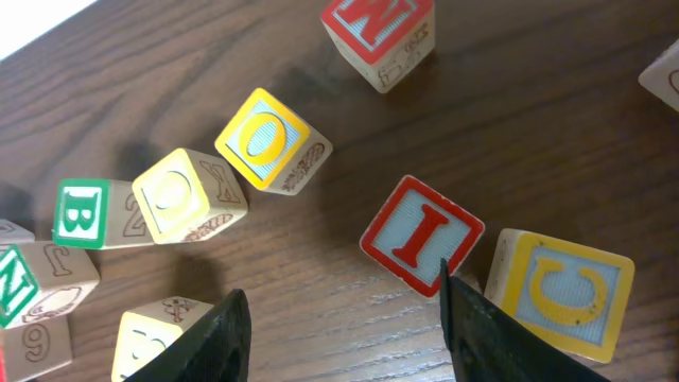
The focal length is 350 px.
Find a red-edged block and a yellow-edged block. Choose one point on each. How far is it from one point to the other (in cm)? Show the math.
Red-edged block: at (422, 229), depth ≈ 10.9 cm
Yellow-edged block: at (270, 143), depth ≈ 12.7 cm
Difference across the image ≈ 6.0 cm
Depth difference = 12.7 − 10.9 = 1.8 cm
Straight-line distance = √(difference across the image² + depth difference²) = √(6.0² + 1.8²) = 6.3 cm
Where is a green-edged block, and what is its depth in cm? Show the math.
Pixel: (81, 211)
Opposite edges: (77, 248), (84, 178)
Size in the image = √((84 − 77)² + (248 − 178)²) = 70 px
True size ≈ 3.0 cm
Distance from the camera = focal length × true size ÷ size in the image = 350 × 3.0 ÷ 70 = 15.0 cm
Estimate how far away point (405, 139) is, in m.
0.14
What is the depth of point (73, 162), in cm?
19.3
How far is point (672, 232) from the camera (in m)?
0.12
